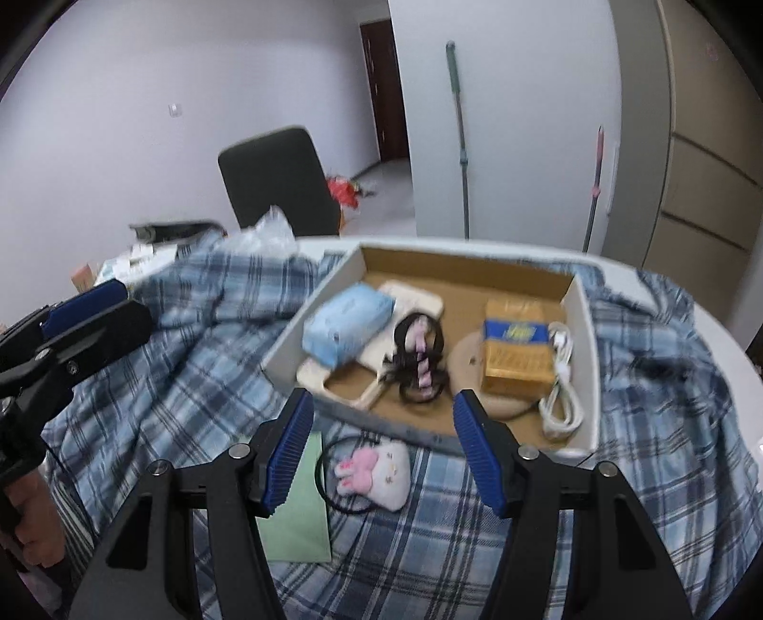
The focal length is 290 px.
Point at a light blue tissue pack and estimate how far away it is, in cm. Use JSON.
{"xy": [343, 325], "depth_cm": 22.8}
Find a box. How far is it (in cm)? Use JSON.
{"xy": [465, 283], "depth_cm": 30.0}
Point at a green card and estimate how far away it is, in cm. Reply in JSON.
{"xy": [295, 534], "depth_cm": 14.6}
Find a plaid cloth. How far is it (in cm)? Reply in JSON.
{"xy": [191, 395], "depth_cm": 24.7}
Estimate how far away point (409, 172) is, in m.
3.257
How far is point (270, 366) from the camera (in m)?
0.215
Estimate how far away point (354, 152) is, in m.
3.102
